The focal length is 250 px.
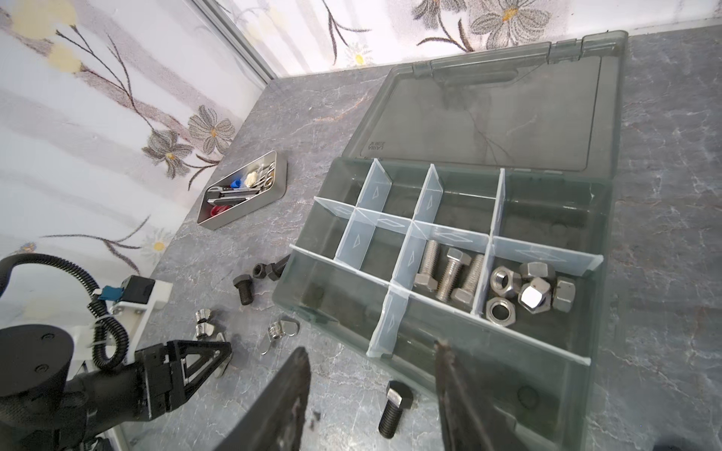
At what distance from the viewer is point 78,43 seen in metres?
0.451

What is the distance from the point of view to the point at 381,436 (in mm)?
243

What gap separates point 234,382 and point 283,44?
2.079 ft

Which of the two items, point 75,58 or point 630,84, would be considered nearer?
point 630,84

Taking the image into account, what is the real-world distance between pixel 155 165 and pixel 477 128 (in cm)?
66.0

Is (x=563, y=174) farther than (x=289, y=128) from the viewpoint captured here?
No

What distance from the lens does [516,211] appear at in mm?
264

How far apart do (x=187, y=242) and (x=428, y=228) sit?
538 mm

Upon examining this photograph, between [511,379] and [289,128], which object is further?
[289,128]

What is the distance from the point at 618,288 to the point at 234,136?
0.786 m

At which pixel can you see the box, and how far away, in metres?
[508, 367], 0.219 metres

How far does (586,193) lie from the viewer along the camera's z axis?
0.724 feet

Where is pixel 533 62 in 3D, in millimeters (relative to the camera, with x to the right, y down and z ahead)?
(206, -184, 325)

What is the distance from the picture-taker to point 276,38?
586 mm

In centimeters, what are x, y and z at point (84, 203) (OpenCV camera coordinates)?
(-55.4, -2.3, 49.5)

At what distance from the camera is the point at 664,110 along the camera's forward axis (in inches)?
9.62

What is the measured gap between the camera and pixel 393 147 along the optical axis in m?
0.380

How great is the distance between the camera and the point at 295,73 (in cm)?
66.3
